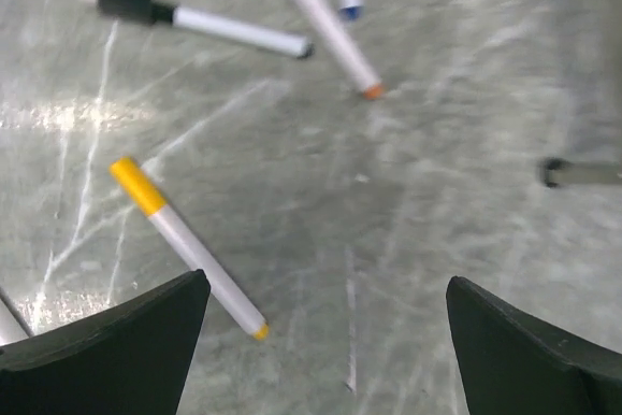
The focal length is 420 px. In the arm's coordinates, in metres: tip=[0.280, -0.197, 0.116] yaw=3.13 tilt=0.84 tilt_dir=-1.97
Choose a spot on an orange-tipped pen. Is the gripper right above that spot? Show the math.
Orange-tipped pen: at (335, 42)
Spot straight below the gripper: (262, 243)
Gap right in the picture ≈ 0.040 m
Gap up in the picture ≈ 0.115 m
Picture right, in the arm's axes = (cos(yaw), sin(yaw)) = (cos(3.13), sin(3.13)) = (-1.000, 0.012)
Picture up, in the arm's axes = (-sin(yaw), cos(yaw)) = (-0.012, -1.000)
Move = gap right × picture right + gap up × picture up = 0.040 × (-1.000, 0.012) + 0.115 × (-0.012, -1.000) = (-0.041, -0.115) m
New position = tip + move = (0.280, -0.197) + (-0.041, -0.115) = (0.239, -0.312) m
Distance to move = √((-0.041)² + (-0.115)²) = 0.122 m
Lined up (within 0.02 m)? 0.122 ≥ 0.02, so no
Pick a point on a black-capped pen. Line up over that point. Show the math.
Black-capped pen: at (133, 3)
Spot straight below the gripper: (262, 243)
Gap right in the picture ≈ -0.063 m
Gap up in the picture ≈ 0.119 m
Picture right, in the arm's axes = (cos(yaw), sin(yaw)) = (cos(3.13), sin(3.13)) = (-1.000, 0.012)
Picture up, in the arm's axes = (-sin(yaw), cos(yaw)) = (-0.012, -1.000)
Move = gap right × picture right + gap up × picture up = -0.063 × (-1.000, 0.012) + 0.119 × (-0.012, -1.000) = (0.062, -0.120) m
New position = tip + move = (0.280, -0.197) + (0.062, -0.120) = (0.342, -0.317) m
Distance to move = √(0.062² + (-0.120)²) = 0.135 m
Lined up before moving (within 0.02 m)? 0.135 ≥ 0.02, so no
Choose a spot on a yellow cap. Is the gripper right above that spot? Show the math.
Yellow cap: at (138, 186)
Spot straight below the gripper: (262, 243)
Gap right in the picture ≈ -0.064 m
Gap up in the picture ≈ 0.032 m
Picture right, in the arm's axes = (cos(yaw), sin(yaw)) = (cos(3.13), sin(3.13)) = (-1.000, 0.012)
Picture up, in the arm's axes = (-sin(yaw), cos(yaw)) = (-0.012, -1.000)
Move = gap right × picture right + gap up × picture up = -0.064 × (-1.000, 0.012) + 0.032 × (-0.012, -1.000) = (0.064, -0.033) m
New position = tip + move = (0.280, -0.197) + (0.064, -0.033) = (0.344, -0.230) m
Distance to move = √(0.064² + (-0.033)²) = 0.072 m
Lined up (within 0.02 m)? 0.072 ≥ 0.02, so no
